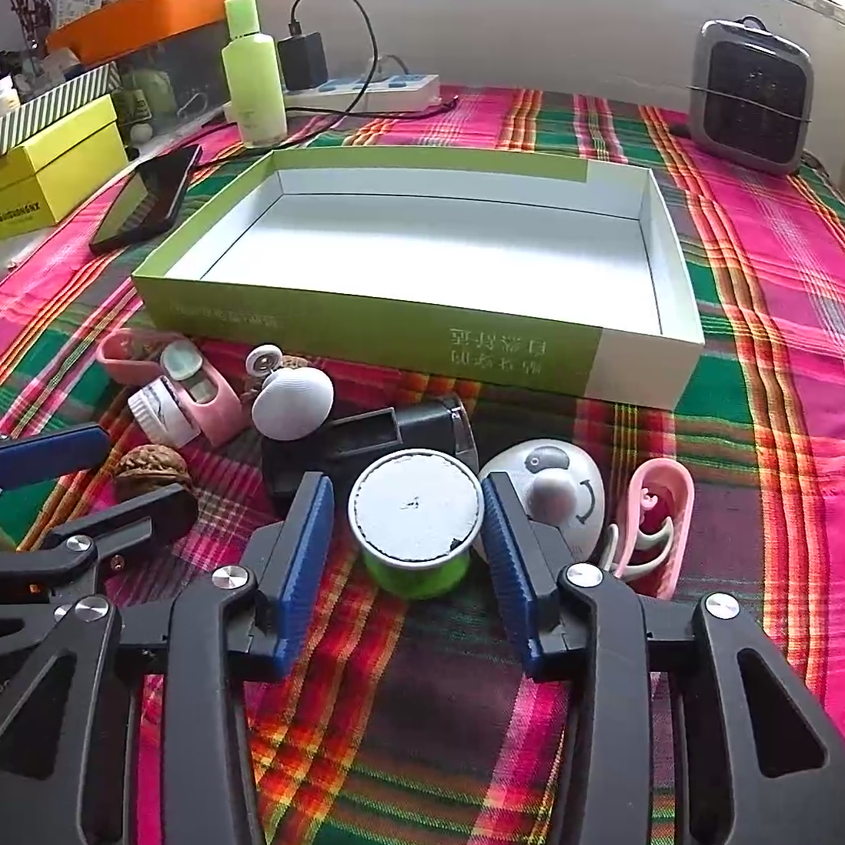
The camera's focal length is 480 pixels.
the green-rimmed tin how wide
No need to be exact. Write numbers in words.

three centimetres

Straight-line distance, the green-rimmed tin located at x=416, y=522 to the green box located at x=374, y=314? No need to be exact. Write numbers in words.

eight centimetres

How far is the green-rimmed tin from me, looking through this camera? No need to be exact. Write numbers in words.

eleven centimetres

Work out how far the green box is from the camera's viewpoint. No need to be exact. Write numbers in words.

seventeen centimetres

